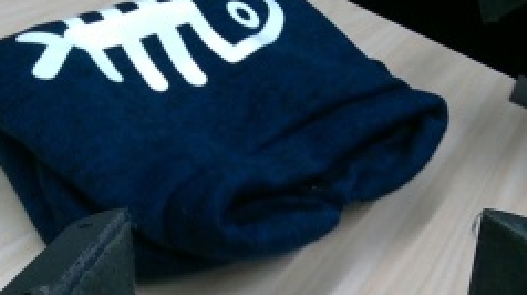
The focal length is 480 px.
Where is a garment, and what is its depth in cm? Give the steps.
Pixel: (191, 107)
Edge pixels: (5, 170), (406, 84)
Apparent span = sqrt((406 - 5)^2 + (170 - 84)^2) = 410 px
Real span: about 19.2 cm
Distance = focal length * real span / apparent span = 480 * 19.2 / 410 = 22.5 cm
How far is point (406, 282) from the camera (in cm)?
22.0
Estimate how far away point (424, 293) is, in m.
0.217
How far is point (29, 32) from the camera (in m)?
0.214
